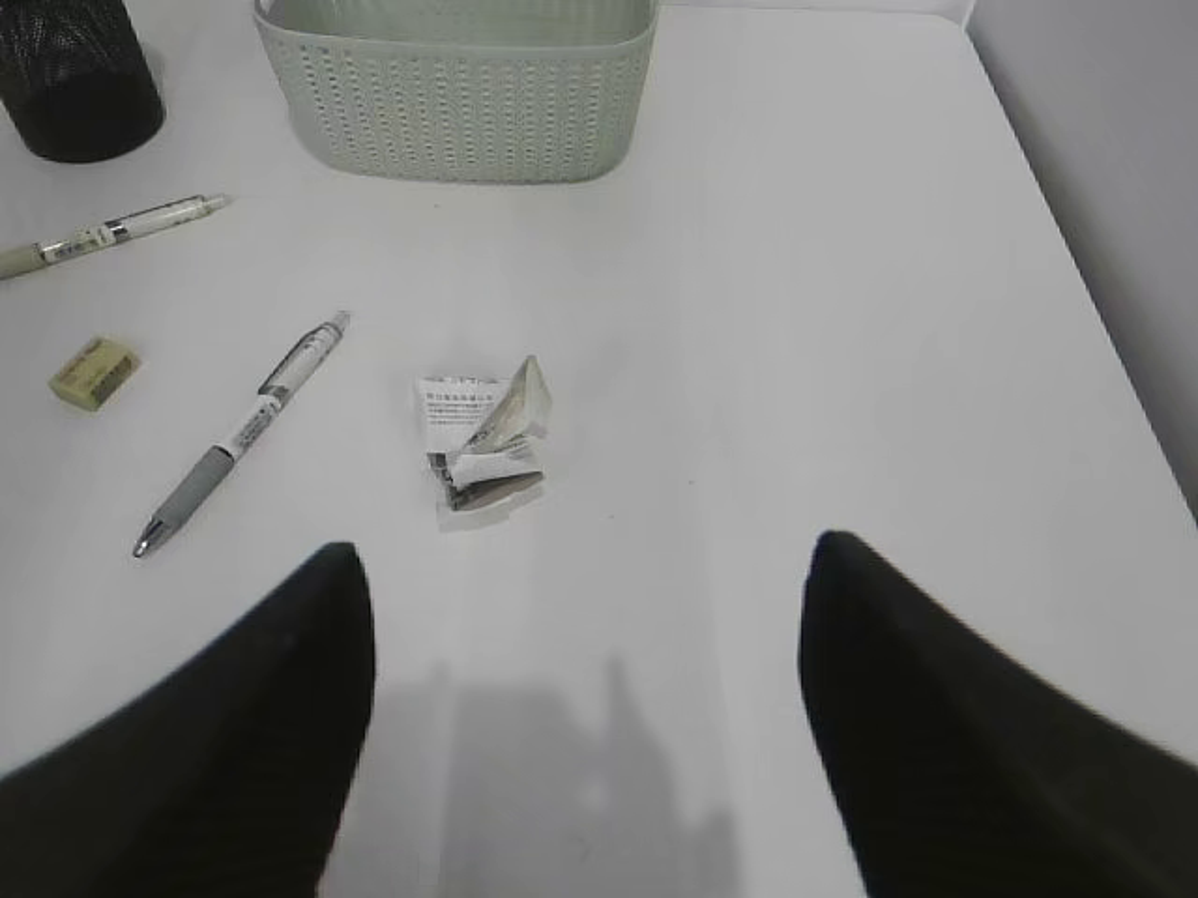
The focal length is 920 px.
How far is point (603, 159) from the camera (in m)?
0.52
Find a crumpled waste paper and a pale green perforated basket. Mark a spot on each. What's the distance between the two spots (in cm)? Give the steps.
Crumpled waste paper: at (482, 444), depth ≈ 39.1 cm
Pale green perforated basket: at (459, 92), depth ≈ 46.8 cm
Difference across the image ≈ 17.7 cm
Depth difference = 46.8 - 39.1 = 7.7 cm
Straight-line distance = sqrt(difference across the image^2 + depth difference^2) = sqrt(17.7^2 + 7.7^2) = 19.3 cm
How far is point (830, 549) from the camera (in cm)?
11.2
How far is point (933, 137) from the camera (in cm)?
56.2
